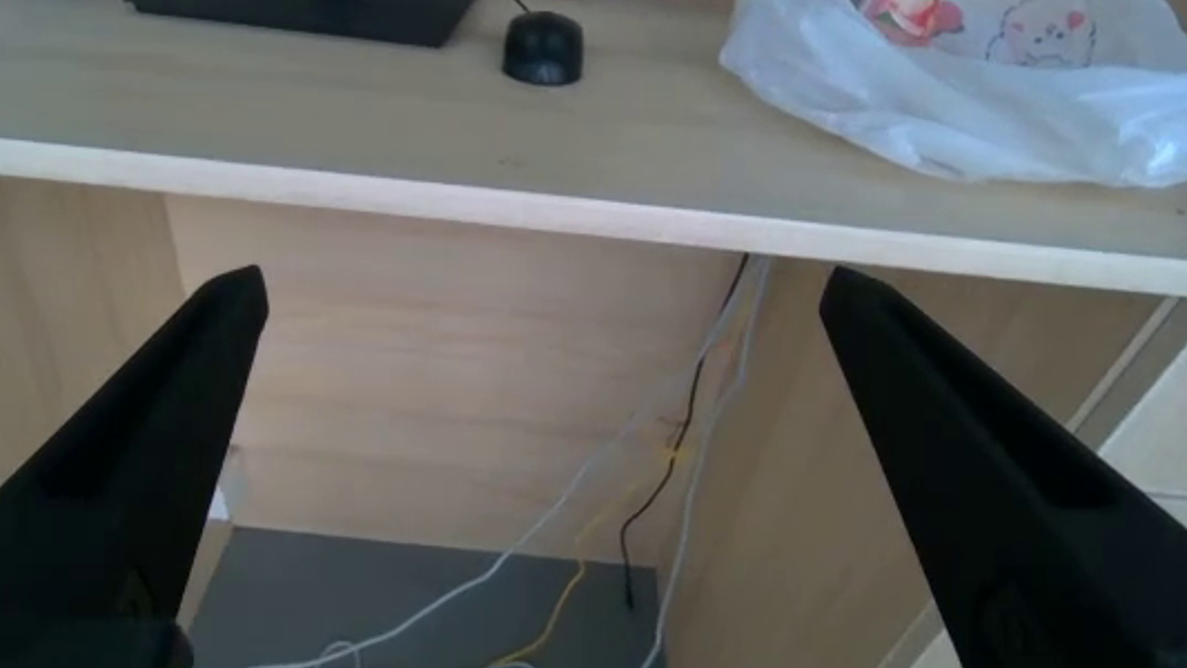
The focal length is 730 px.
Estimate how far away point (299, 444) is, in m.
1.110
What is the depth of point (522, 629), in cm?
112.3
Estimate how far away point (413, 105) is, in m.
0.390
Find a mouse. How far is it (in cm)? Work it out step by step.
Position in the image: (542, 50)
Edge pixels: (504, 48), (582, 48)
Span in the image = 582 − 504 = 78 px
True span ≈ 4.7 cm
Depth = focal length × true span / span in the image = 730 × 4.7 / 78 = 44.0 cm
